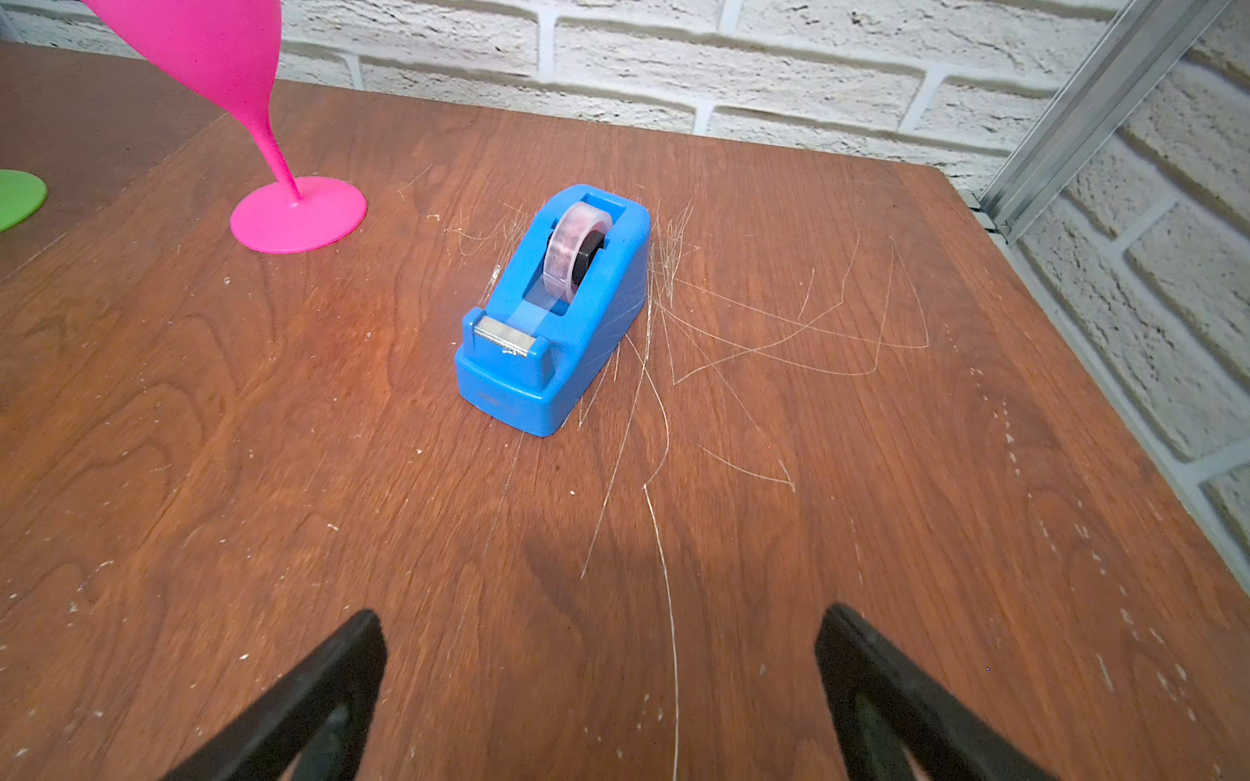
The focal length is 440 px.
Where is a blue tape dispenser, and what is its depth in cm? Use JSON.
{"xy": [566, 302], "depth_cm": 19.3}
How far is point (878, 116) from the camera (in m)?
0.366
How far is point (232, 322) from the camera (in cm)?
21.6
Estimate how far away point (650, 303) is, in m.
0.242
